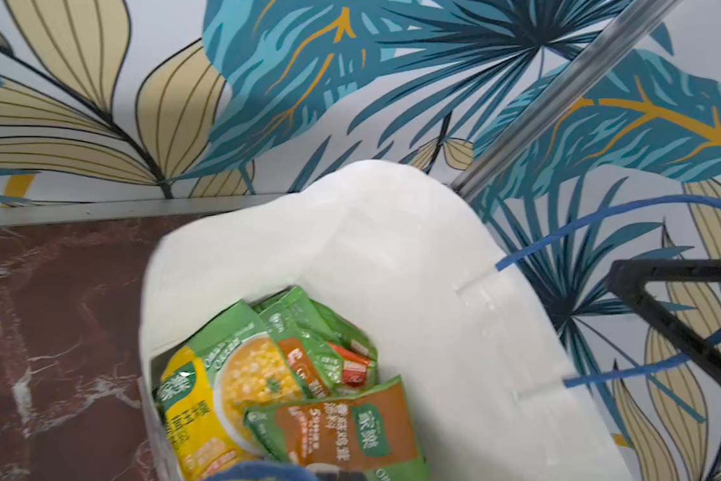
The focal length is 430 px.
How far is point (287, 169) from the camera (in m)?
0.59
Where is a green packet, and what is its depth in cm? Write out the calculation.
Location: (330, 350)
Edge pixels: (287, 362), (350, 323)
Span in the image = √((350 − 287)² + (362 − 323)²) = 74 px
True span ≈ 7.4 cm
Distance = focal length × true span ÷ span in the image = 430 × 7.4 ÷ 74 = 43.0 cm
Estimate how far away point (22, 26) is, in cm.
31.4
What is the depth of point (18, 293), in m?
0.40
